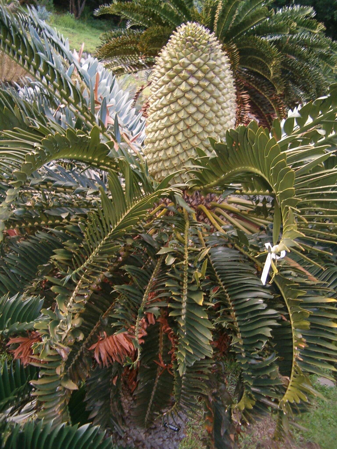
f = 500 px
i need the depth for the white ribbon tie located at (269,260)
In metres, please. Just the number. 1.217
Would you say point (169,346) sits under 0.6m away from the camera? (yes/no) No.
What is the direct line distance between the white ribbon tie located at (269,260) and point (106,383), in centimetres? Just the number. 66.9
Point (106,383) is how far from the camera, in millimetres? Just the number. 1526
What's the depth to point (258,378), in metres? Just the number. 1.359
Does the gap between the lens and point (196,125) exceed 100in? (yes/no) No.
